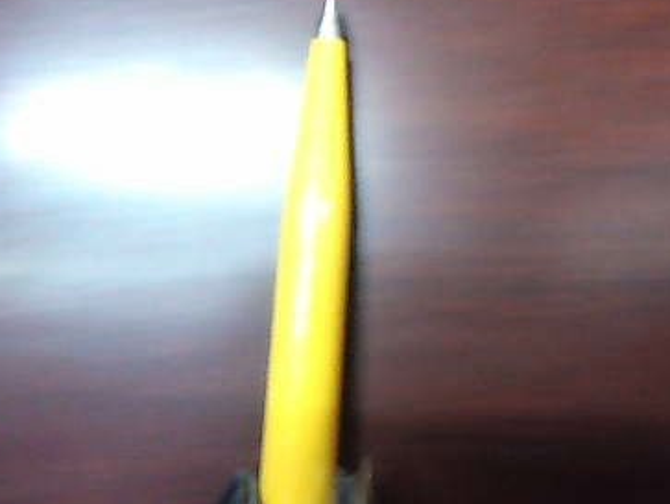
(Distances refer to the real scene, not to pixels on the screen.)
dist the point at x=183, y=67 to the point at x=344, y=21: 2 centimetres
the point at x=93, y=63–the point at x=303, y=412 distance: 6 centimetres
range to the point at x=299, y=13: 11 centimetres
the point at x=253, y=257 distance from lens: 11 centimetres
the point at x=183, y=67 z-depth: 11 centimetres
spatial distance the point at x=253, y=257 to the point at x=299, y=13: 3 centimetres
